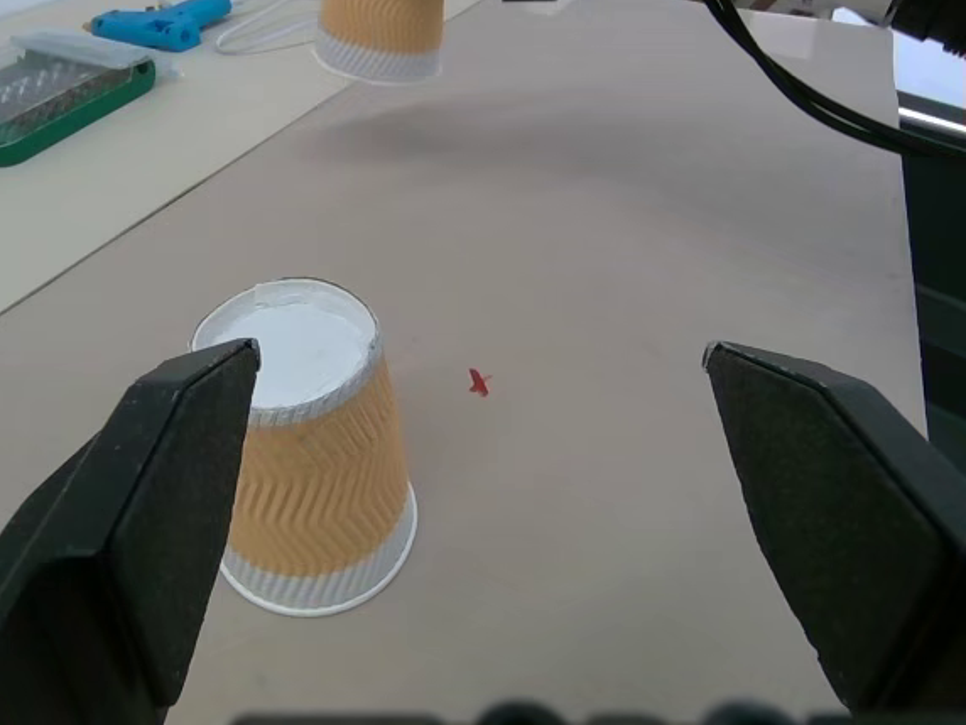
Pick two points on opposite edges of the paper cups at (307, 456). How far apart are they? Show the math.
Physical size ≈ 10.2 cm
Opposite edges: (283, 279), (330, 614)
Apparent size = √((330 - 283)² + (614 - 279)²) = 338 px
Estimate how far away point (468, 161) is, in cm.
41.2
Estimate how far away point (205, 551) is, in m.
0.08
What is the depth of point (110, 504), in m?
0.06
